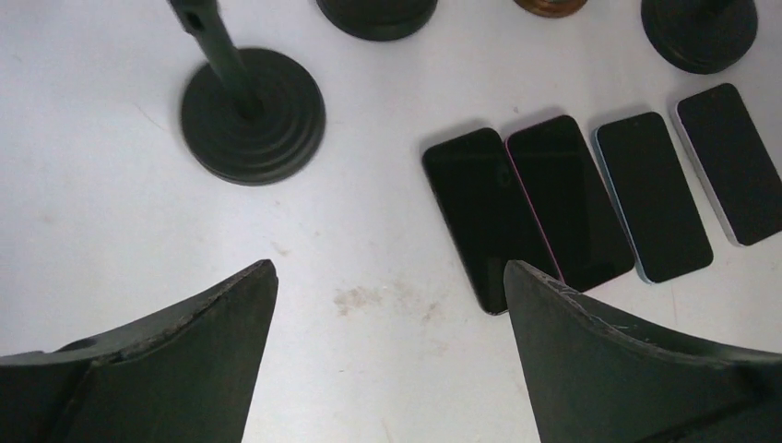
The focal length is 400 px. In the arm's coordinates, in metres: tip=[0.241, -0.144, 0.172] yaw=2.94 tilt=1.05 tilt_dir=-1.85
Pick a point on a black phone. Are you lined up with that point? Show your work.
Black phone: pixel (558, 174)
Where the gripper would land if lowered straight down: (363, 279)
Offset right in the picture ≈ 0.165 m
Offset up in the picture ≈ 0.088 m
Picture right, in the arm's axes = (cos(yaw), sin(yaw)) = (cos(2.94), sin(2.94)) = (-0.980, 0.200)
Picture up, in the arm's axes = (-sin(yaw), cos(yaw)) = (-0.200, -0.980)
Move = offset right × picture right + offset up × picture up = 0.165 × (-0.980, 0.200) + 0.088 × (-0.200, -0.980) = (-0.179, -0.053) m
New position = tip + move = (0.241, -0.144) + (-0.179, -0.053) = (0.062, -0.197) m
Length of the move = √((-0.179)² + (-0.053)²) = 0.187 m
Lined up (within 0.02 m)? 0.187 ≥ 0.02, so no
